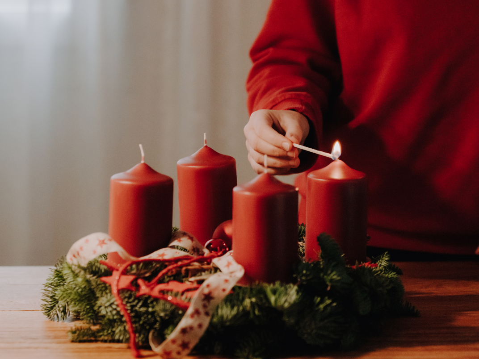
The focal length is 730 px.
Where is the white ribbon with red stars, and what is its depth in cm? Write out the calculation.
Pixel: (199, 299)
Opposite edges: (85, 236), (214, 309)
Span in the image = √((214 - 85)² + (309 - 236)²) = 148 px
Physical span ≈ 13.2 cm
Distance from the camera = focal length × physical span / span in the image = 730 × 13.2 / 148 = 65.1 cm
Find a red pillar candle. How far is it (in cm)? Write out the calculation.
Pixel: (337, 210)
Opposite edges: (334, 160), (348, 262)
Span in the image = √((348 - 334)² + (262 - 160)²) = 103 px
Physical span ≈ 10.5 cm
Distance from the camera = focal length × physical span / span in the image = 730 × 10.5 / 103 = 74.4 cm
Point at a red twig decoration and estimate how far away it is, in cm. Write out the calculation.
Pixel: (153, 285)
Opposite edges: (117, 302), (224, 251)
Span in the image = √((224 - 117)² + (302 - 251)²) = 119 px
Physical span ≈ 10.9 cm
Distance from the camera = focal length × physical span / span in the image = 730 × 10.9 / 119 = 66.9 cm
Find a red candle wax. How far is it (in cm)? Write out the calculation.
Pixel: (265, 228)
Opposite edges: (263, 174), (270, 282)
Span in the image = √((270 - 263)² + (282 - 174)²) = 108 px
Physical span ≈ 10.1 cm
Distance from the camera = focal length × physical span / span in the image = 730 × 10.1 / 108 = 68.3 cm
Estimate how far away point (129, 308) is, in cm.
66.5
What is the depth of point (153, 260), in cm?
70.4
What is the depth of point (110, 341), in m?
0.68
